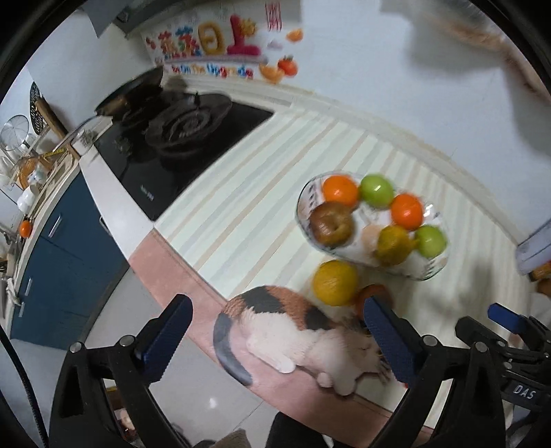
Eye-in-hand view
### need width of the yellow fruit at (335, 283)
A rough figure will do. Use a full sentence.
The estimated width of the yellow fruit at (335, 283) is 6 cm.

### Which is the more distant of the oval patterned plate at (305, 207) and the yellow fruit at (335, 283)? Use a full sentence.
Out of the oval patterned plate at (305, 207) and the yellow fruit at (335, 283), the one further from the camera is the oval patterned plate.

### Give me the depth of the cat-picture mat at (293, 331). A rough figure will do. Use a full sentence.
The camera is separated from the cat-picture mat at (293, 331) by 28 cm.

